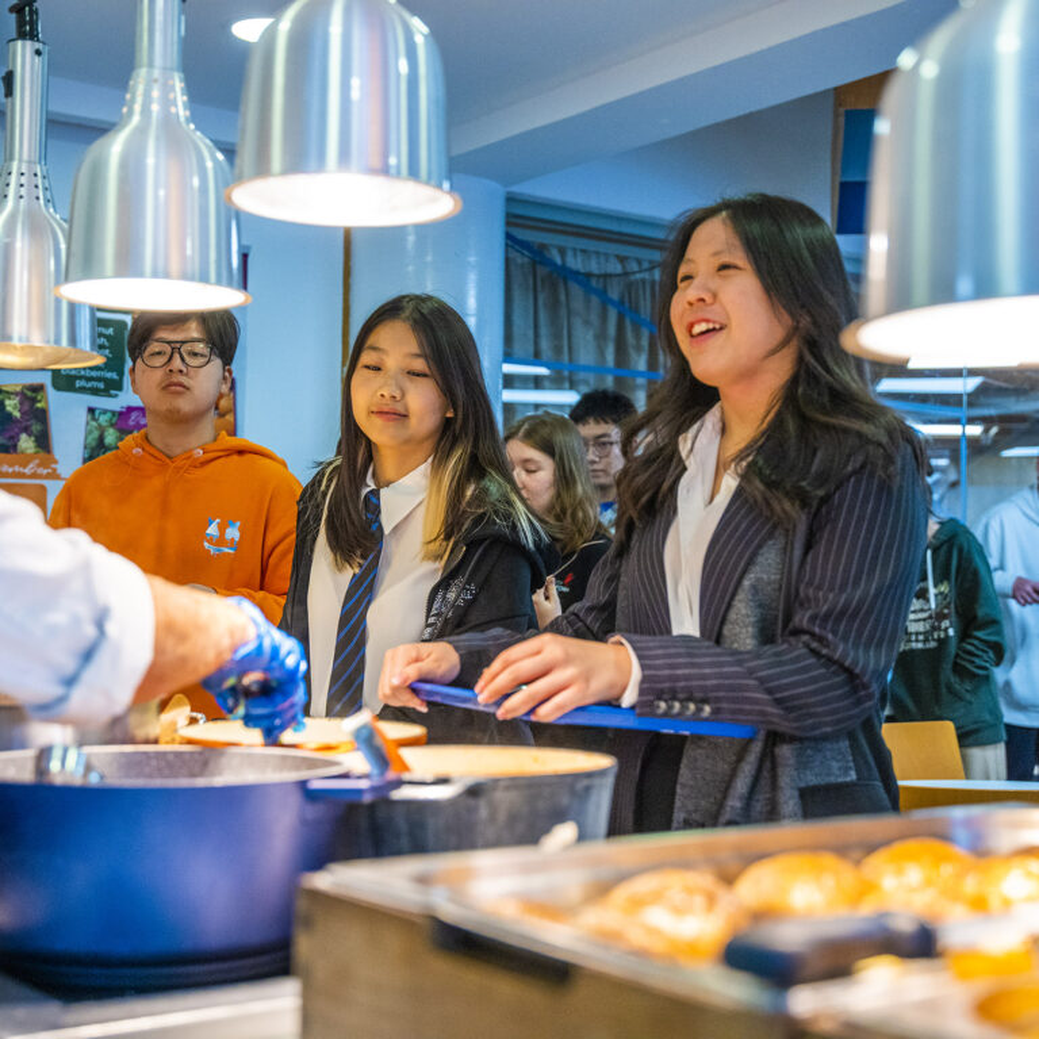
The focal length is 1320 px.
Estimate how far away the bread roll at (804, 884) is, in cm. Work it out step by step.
Edge pixels: (731, 887), (863, 880)
Physical size ≈ 7.9 cm
Size in pixels = √((863 − 731)² + (887 − 880)²) = 132 px
Depth = focal length × physical size ÷ size in pixels = 1320 × 7.9 ÷ 132 = 79.0 cm
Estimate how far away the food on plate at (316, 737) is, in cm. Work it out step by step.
Edge pixels: (178, 729), (425, 740)
Physical size ≈ 25.9 cm
Size in pixels = √((425 − 178)² + (740 − 729)²) = 247 px
Depth = focal length × physical size ÷ size in pixels = 1320 × 25.9 ÷ 247 = 138.4 cm
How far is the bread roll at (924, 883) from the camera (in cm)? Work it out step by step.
Edge pixels: (859, 865), (973, 865)
Physical size ≈ 7.2 cm
Size in pixels = 973 − 859 = 114 px
Depth = focal length × physical size ÷ size in pixels = 1320 × 7.2 ÷ 114 = 83.4 cm
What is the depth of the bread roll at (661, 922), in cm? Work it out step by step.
Edge pixels: (586, 905), (738, 930)
Physical size ≈ 8.4 cm
Size in pixels = √((738 − 586)² + (930 − 905)²) = 154 px
Depth = focal length × physical size ÷ size in pixels = 1320 × 8.4 ÷ 154 = 72.0 cm
